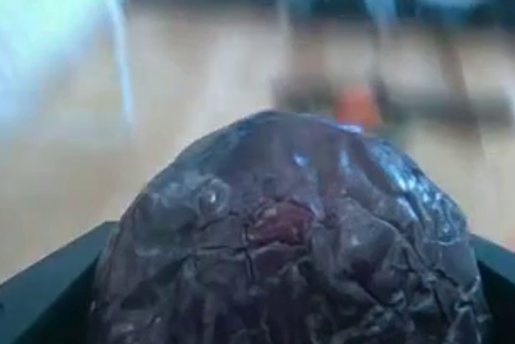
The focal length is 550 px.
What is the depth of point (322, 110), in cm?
45.9
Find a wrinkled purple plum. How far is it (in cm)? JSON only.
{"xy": [290, 321], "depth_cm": 6.3}
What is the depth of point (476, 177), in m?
0.40
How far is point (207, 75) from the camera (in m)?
0.51
